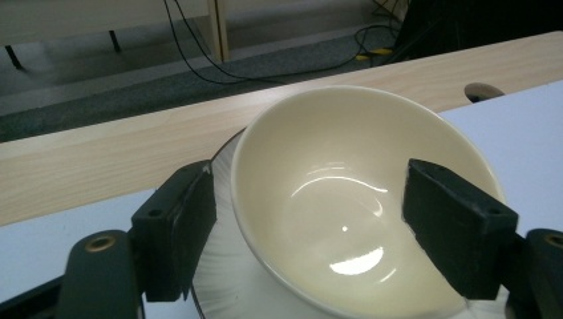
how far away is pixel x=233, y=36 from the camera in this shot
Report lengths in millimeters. Approx. 1402 millimetres
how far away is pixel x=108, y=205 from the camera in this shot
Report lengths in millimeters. Approx. 193 millimetres
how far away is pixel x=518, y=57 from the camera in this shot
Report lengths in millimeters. Approx. 354 millimetres
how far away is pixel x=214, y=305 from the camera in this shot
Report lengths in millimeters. Approx. 139 millimetres
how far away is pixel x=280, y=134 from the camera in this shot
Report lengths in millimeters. Approx. 164 millimetres
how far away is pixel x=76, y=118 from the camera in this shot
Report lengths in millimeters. Approx. 1111 millimetres
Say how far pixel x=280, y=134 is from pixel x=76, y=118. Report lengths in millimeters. Approx. 1246 millimetres
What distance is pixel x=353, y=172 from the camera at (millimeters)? Approx. 202 millimetres
